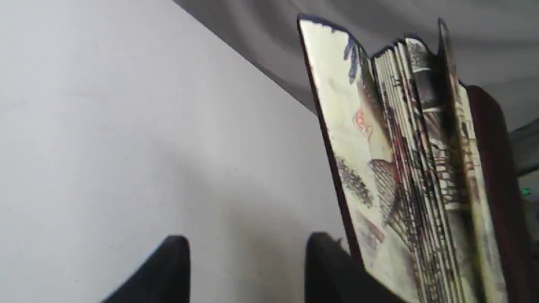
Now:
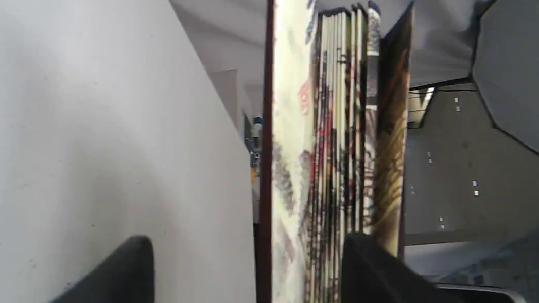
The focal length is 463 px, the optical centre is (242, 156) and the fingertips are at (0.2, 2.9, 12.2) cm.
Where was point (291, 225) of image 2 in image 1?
[372, 214]
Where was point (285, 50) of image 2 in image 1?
[329, 94]
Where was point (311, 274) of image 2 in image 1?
[415, 255]
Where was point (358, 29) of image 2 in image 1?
[401, 57]
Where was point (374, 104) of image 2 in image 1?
[430, 107]
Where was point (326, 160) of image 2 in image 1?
[404, 163]
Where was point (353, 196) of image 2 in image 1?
[431, 182]
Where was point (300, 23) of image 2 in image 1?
[340, 72]
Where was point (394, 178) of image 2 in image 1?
[464, 158]
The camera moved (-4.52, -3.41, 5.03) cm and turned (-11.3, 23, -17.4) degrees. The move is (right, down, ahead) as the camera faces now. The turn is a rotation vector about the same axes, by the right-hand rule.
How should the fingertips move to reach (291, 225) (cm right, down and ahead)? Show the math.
Same point in image 1: (372, 214)
Lens distortion: small
Without the rotation = (372, 214) rotated by (11.3, -23, 17.4) degrees = (176, 129)
Shift in x = 176 − 291 = -115 px
Pixels from centre = 176 − 242 = -66 px
Depth = (focal length × move right − pixels from centre × move ahead) ÷ shift = (463 × (-4.52) − (-66) × 5.03) ÷ (-115) = (-2092.76 − (-331.98)) ÷ (-115) = -1760.78 ÷ (-115) = 15.3 cm
Right of the camera = (x − centre x) × depth ÷ focal length = (291 − 242) × 15.3 ÷ 463 = 1.6 cm
Down from the camera = (y − centre y) × depth ÷ focal length = (225 − 156) × 15.3 ÷ 463 = 2.3 cm
From the fingertips = (right, down, depth) − fingertips = (1.6, 2.3, 15.3) − (0.2, 2.9, 12.2) = (1.4, -0.6, 3.1) cm
Between the fingers? no
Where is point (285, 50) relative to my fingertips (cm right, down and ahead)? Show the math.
Same point in image 1: (329, 94)
Lens distortion: small
Without the rotation = (329, 94) rotated by (11.3, -23, 17.4) degrees = (173, -1)
Shift in x = 173 − 285 = -112 px
Pixels from centre = 173 − 242 = -69 px
Depth = (focal length × move right − pixels from centre × move ahead) ÷ shift = (463 × (-4.52) − (-69) × 5.03) ÷ (-112) = (-2092.76 − (-347.07)) ÷ (-112) = -1745.69 ÷ (-112) = 15.6 cm
Right of the camera = (x − centre x) × depth ÷ focal length = (285 − 242) × 15.6 ÷ 463 = 1.4 cm
Down from the camera = (y − centre y) × depth ÷ focal length = (50 − 156) × 15.6 ÷ 463 = -3.6 cm
From the fingertips = (right, down, depth) − fingertips = (1.4, -3.6, 15.6) − (0.2, 2.9, 12.2) = (1.2, -6.5, 3.4) cm
Between the fingers? no
